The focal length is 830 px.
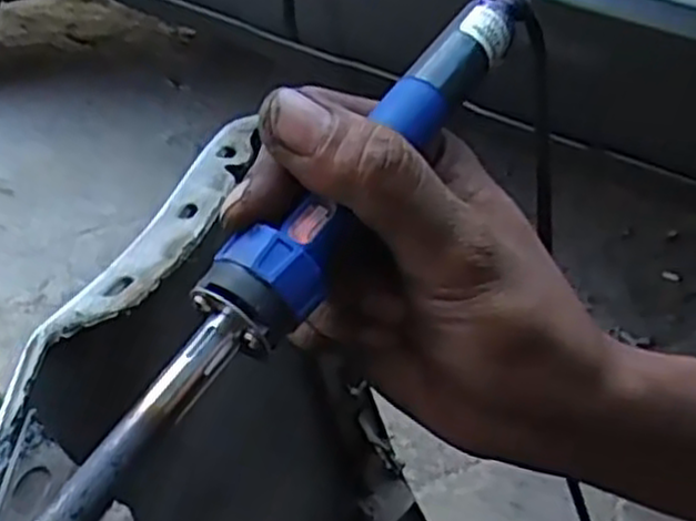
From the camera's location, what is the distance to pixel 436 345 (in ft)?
0.782

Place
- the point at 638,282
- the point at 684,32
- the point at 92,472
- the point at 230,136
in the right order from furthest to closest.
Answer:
the point at 638,282 > the point at 684,32 > the point at 230,136 > the point at 92,472

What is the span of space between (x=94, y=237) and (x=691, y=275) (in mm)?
815

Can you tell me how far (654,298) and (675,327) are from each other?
5.4cm

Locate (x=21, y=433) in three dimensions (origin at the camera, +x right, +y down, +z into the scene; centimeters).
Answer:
(-8.0, 4.3, 19.7)

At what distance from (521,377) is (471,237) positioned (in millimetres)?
43

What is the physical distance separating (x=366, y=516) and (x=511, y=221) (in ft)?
0.951

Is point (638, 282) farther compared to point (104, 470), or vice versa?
point (638, 282)

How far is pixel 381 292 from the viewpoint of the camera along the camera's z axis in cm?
23.7

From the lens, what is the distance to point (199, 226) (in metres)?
0.271

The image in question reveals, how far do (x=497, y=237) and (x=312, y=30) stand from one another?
0.687 m

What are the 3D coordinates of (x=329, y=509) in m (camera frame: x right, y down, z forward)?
(-0.011, 0.146, 0.482)

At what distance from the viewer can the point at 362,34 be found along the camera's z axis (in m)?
0.843

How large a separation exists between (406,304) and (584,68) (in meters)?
0.523

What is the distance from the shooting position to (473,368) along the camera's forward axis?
9.35 inches

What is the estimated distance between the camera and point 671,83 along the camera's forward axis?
2.202 feet

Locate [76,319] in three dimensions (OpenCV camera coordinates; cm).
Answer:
(-7.3, 1.6, 21.8)

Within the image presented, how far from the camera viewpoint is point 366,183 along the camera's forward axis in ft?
0.689

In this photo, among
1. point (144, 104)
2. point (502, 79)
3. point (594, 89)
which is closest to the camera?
point (502, 79)

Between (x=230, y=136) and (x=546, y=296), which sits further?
(x=230, y=136)

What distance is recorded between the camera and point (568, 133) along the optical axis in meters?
0.755

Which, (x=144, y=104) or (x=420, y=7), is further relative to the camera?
(x=144, y=104)

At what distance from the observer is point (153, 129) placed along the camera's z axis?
4.284 ft
